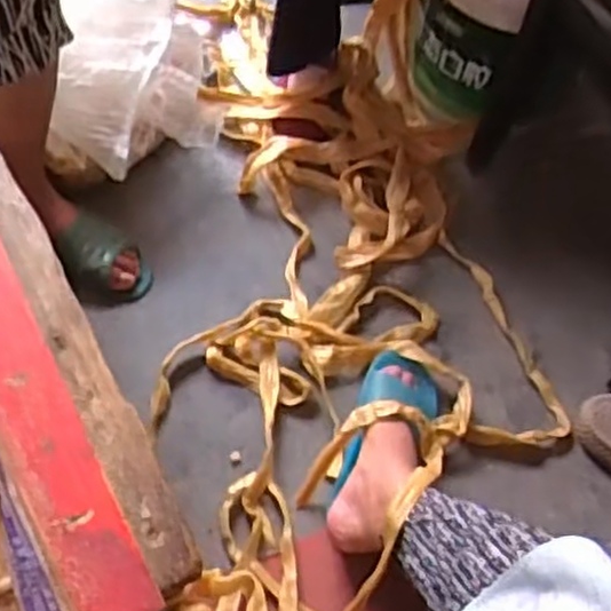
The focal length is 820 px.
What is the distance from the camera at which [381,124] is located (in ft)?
3.68

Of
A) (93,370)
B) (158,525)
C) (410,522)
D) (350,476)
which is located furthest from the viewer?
(350,476)

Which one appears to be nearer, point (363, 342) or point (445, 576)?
point (445, 576)

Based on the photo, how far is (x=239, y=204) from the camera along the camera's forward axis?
3.576 ft

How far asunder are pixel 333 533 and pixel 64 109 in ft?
1.90

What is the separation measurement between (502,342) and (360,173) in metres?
0.28

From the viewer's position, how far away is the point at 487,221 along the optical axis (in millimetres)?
1154

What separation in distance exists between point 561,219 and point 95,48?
0.65 meters

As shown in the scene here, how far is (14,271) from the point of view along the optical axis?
1.620 ft

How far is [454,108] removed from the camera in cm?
114.4

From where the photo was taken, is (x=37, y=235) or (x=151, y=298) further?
(x=151, y=298)

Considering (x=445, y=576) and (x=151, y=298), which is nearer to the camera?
(x=445, y=576)

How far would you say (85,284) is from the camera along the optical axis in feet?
3.23

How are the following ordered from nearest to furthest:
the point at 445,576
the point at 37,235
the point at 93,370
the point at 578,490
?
the point at 93,370
the point at 37,235
the point at 445,576
the point at 578,490

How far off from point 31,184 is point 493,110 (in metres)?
0.58

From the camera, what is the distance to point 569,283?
3.596ft

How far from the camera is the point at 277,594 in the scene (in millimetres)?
815

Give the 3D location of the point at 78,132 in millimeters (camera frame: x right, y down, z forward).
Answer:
(-271, -206, 971)

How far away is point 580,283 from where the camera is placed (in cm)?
108.5

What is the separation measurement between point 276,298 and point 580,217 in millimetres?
434

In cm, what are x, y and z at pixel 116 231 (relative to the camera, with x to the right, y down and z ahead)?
(-24.2, -9.4, 103.5)

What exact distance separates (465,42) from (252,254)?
371 millimetres

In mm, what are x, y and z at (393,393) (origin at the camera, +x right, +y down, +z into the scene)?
(94, 97, 908)
